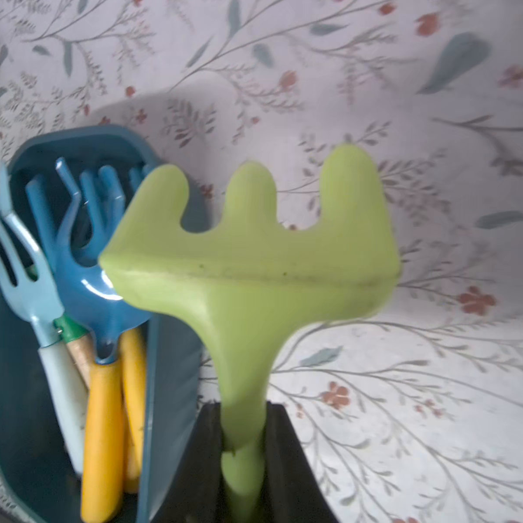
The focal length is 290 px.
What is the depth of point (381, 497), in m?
0.165
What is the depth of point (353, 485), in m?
0.172
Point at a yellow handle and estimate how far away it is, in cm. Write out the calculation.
Location: (102, 489)
Opposite edges: (84, 440), (123, 442)
Size in pixels = √((123 − 84)² + (442 − 440)²) = 39 px
Actual size ≈ 2.4 cm
Depth = focal length × actual size ÷ size in pixels = 290 × 2.4 ÷ 39 = 17.8 cm
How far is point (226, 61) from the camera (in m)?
0.214
